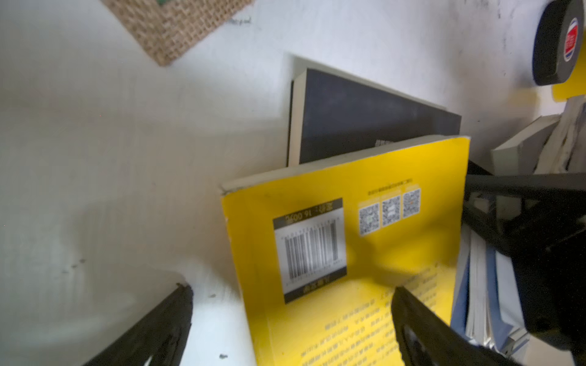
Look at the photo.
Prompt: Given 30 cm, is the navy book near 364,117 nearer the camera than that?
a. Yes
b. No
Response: a.

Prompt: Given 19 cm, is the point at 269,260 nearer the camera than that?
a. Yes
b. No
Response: a.

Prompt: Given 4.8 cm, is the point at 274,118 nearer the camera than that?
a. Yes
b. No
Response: b.

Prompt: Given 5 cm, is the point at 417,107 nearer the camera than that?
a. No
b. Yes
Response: a.

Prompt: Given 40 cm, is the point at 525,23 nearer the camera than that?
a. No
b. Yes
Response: b.

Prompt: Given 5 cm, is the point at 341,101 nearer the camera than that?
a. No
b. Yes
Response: a.

